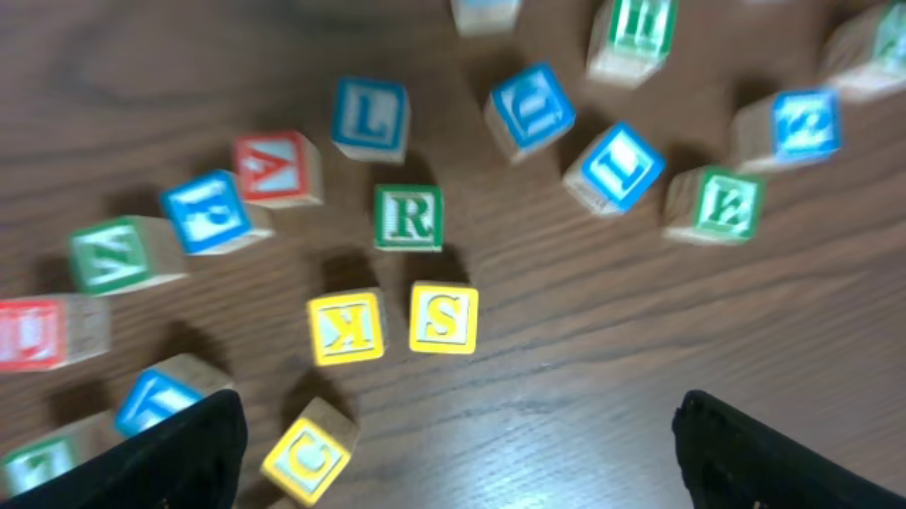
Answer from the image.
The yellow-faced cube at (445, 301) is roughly 0.030 m across.
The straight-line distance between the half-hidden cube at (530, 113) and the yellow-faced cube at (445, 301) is 0.094 m.
